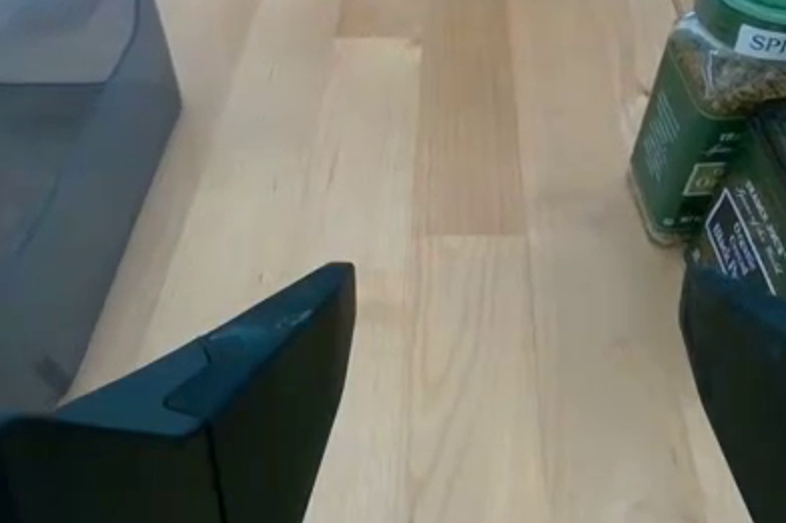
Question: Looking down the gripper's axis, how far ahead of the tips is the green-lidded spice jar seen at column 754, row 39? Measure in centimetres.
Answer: 9.4 cm

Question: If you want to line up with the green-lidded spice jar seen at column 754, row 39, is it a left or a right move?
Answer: right

